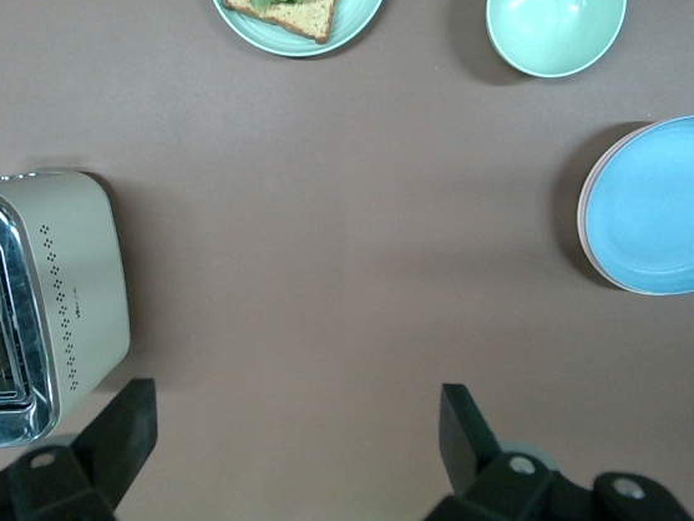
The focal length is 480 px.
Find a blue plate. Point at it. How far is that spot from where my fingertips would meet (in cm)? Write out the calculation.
Where the fingertips would meet: pixel (298, 409), depth ≈ 16.4 cm
Blue plate: pixel (651, 215), depth ≈ 54.3 cm
Ahead = object depth − fingertip depth = 54.3 − 16.4 = 37.9 cm
Right of the fingertips ≈ 37.6 cm
Down from the fingertips ≈ -7.6 cm
Distance = √(ahead² + right² + down²) = √(37.9² + 37.6² + (-7.6)²) = 53.9 cm
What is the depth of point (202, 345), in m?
0.615
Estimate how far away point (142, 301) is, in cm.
60.7
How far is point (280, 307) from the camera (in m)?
0.599
